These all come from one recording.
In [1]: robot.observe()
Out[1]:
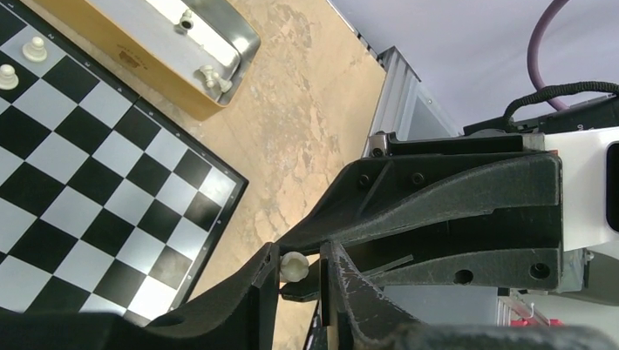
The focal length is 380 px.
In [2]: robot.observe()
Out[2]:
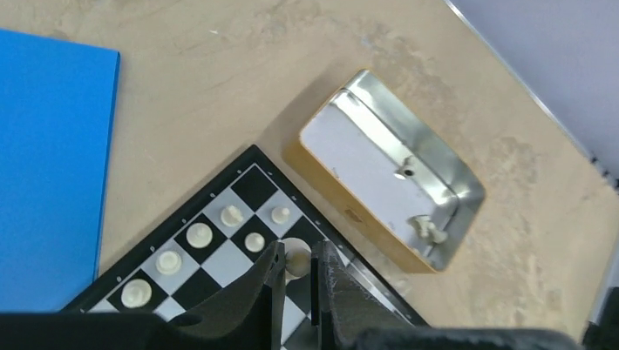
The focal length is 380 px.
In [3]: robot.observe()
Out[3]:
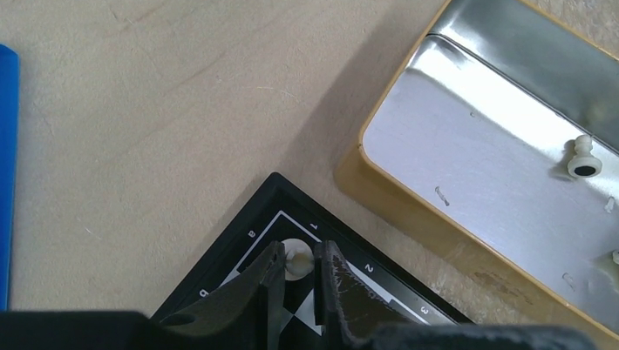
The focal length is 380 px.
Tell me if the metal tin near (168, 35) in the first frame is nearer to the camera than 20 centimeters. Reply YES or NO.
NO
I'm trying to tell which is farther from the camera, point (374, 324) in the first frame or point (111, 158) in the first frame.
Point (111, 158) in the first frame
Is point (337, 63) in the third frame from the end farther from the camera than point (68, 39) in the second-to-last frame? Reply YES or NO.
YES
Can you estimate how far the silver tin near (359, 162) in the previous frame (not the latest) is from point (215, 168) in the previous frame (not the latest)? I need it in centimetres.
Around 14.8 centimeters
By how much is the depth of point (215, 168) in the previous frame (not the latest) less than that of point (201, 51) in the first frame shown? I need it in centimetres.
9.3 centimeters
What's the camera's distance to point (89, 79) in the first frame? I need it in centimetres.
Around 33.9 centimeters
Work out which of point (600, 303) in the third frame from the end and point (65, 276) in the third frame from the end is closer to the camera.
Point (65, 276) in the third frame from the end
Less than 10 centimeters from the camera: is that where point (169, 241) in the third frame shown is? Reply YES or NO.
NO
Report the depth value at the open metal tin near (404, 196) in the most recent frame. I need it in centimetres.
Around 14.8 centimeters
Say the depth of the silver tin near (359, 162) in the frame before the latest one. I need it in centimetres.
Around 39.7 centimeters
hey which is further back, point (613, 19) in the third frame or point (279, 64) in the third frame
Point (613, 19) in the third frame
